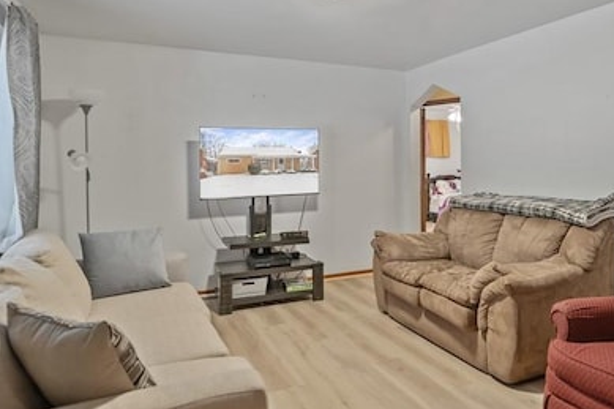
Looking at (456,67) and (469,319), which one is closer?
(469,319)

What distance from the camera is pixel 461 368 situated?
9.89 feet

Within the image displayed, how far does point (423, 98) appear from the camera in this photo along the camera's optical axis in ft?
17.2

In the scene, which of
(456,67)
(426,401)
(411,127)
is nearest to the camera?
(426,401)

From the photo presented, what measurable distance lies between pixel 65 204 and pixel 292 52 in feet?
7.94

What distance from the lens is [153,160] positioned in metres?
4.66

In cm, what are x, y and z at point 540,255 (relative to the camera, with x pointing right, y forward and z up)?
(159, 316, -34)

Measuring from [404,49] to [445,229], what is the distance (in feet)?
5.67

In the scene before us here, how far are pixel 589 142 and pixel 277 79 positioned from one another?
3.01 m

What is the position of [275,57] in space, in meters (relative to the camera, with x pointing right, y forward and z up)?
(-0.30, 4.94, 1.49)

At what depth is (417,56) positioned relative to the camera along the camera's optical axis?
4709 mm

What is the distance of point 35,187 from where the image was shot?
3509 mm

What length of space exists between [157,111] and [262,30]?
134cm

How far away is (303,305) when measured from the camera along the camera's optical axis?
4468 millimetres

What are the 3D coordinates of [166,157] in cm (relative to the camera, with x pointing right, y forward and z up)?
(-127, 470, 45)

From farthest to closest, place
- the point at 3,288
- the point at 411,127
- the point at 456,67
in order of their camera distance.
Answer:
the point at 411,127 → the point at 456,67 → the point at 3,288

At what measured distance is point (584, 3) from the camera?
3044 mm

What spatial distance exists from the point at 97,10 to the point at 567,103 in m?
3.44

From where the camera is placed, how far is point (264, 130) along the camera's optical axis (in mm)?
4662

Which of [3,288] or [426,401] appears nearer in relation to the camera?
[3,288]

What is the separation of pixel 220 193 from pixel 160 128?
0.83 metres

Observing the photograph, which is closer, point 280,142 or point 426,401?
point 426,401

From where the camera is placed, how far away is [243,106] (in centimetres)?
490
